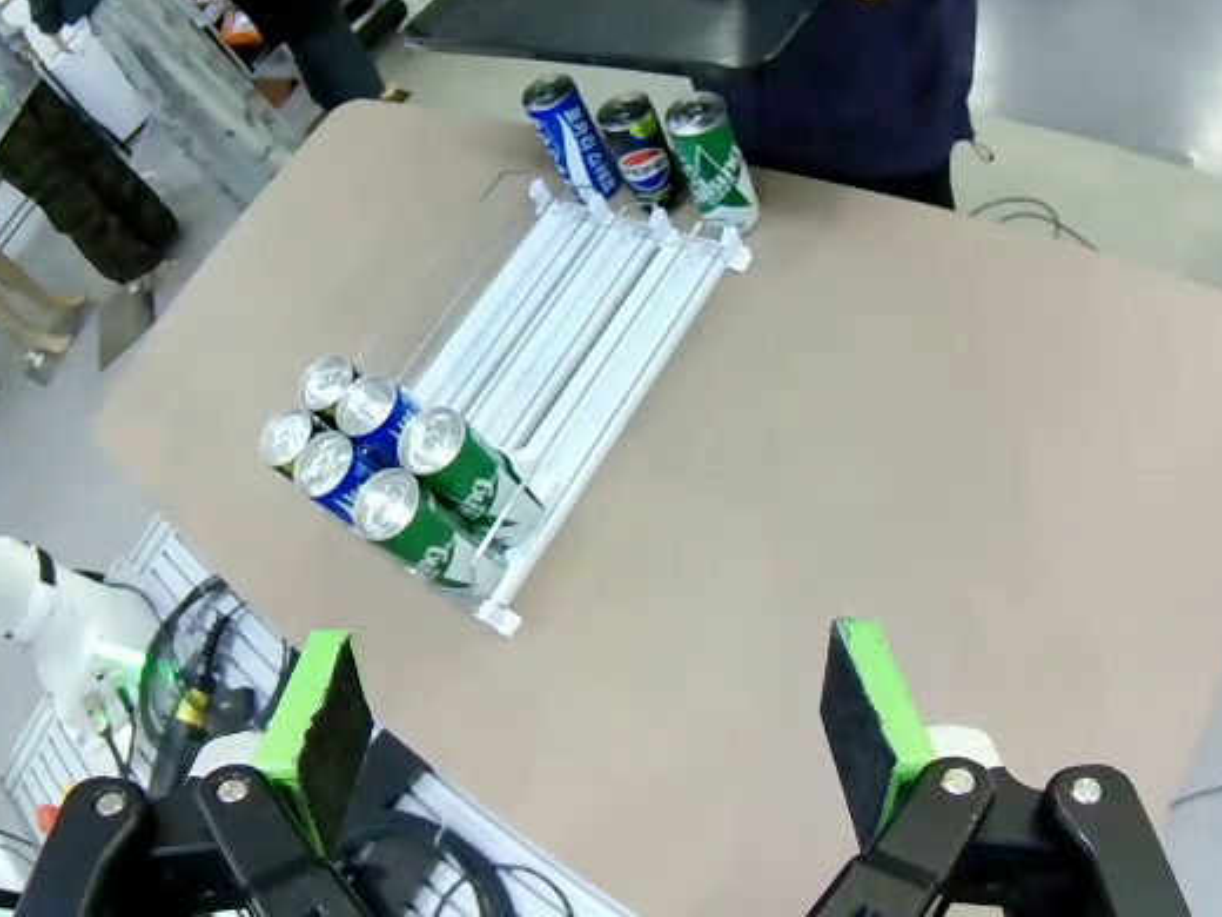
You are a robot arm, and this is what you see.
<question>the green can at pixel <457, 464>, width
A. 5.1 centimeters
B. 13.6 centimeters
C. 8.3 centimeters
D. 22.1 centimeters</question>
<answer>A</answer>
<question>Estimate how far from the lens the blue can at pixel <372, 412> is.
A. 122.8 centimeters
B. 28.9 centimeters
C. 252.9 centimeters
D. 59.6 centimeters</question>
<answer>D</answer>
<question>How far away from the viewer does the green can at pixel <457, 464> sit?
A. 55.7 centimeters
B. 34.8 centimeters</question>
<answer>A</answer>
